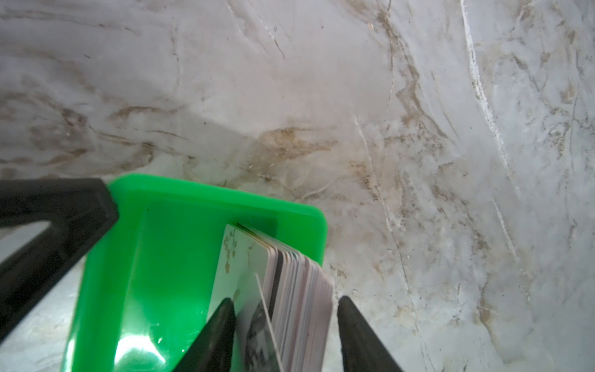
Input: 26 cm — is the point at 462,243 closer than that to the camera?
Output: yes
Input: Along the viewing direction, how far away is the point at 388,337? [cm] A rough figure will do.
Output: 18 cm
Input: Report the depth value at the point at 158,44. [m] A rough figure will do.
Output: 0.12 m
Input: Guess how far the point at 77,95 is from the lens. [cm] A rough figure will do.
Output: 11 cm
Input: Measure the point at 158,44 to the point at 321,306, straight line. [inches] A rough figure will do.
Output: 6 in
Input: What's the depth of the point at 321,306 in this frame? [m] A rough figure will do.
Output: 0.09 m
